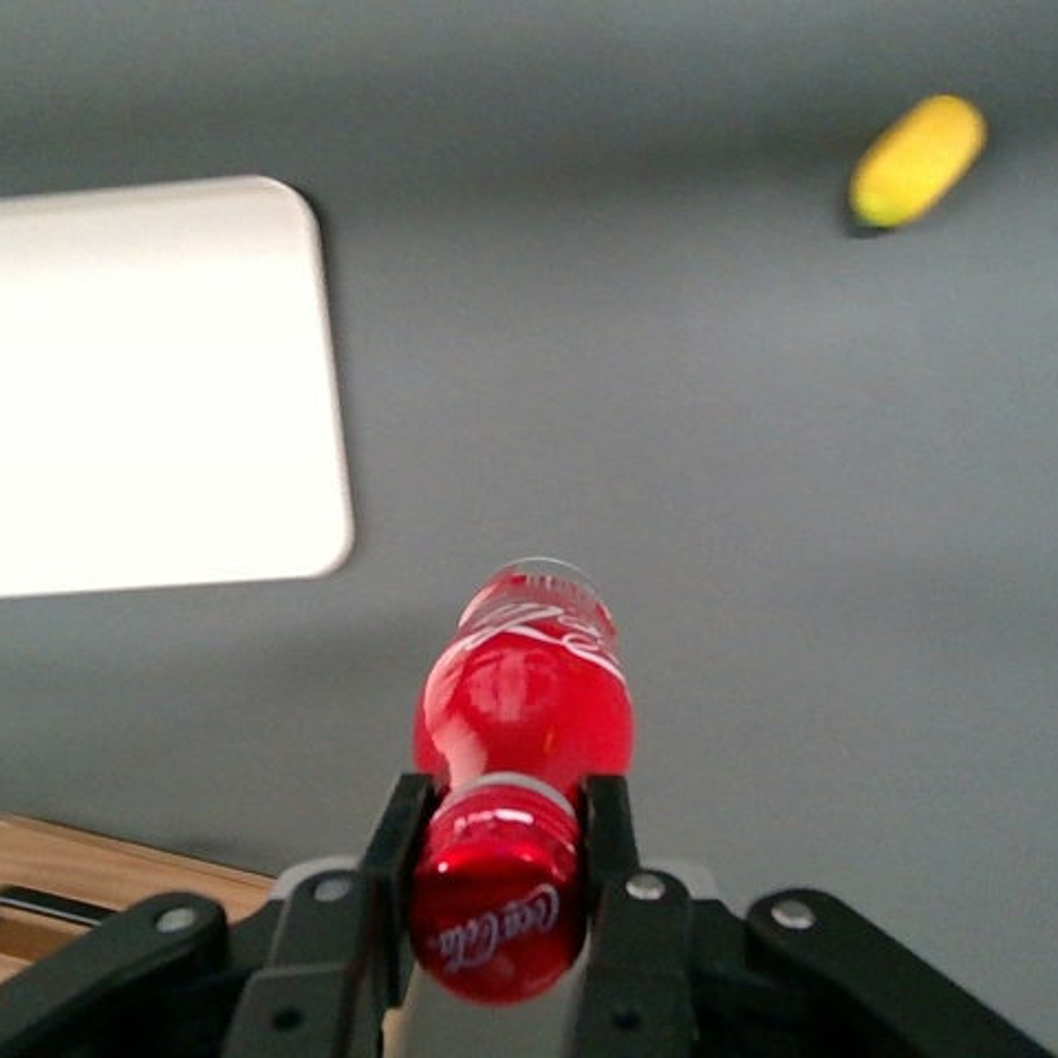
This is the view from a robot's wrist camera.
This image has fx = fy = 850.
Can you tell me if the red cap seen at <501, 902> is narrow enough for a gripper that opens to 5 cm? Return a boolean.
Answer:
True
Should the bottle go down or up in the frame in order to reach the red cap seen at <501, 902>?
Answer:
down
